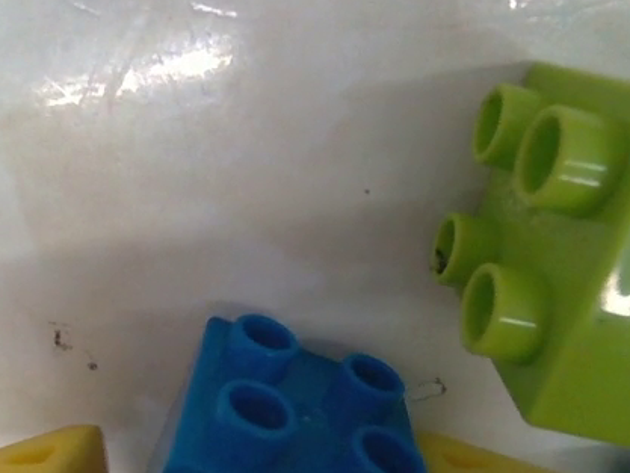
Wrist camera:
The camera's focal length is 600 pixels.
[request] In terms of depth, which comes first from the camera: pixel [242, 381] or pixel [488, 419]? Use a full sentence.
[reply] Between pixel [242, 381] and pixel [488, 419], the one more in the foreground is pixel [242, 381].
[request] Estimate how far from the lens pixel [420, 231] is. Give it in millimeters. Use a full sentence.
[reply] The camera sees pixel [420, 231] at a depth of 84 mm.
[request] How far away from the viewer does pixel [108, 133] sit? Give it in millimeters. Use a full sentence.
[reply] Along the camera's viewing axis, pixel [108, 133] is 78 mm out.
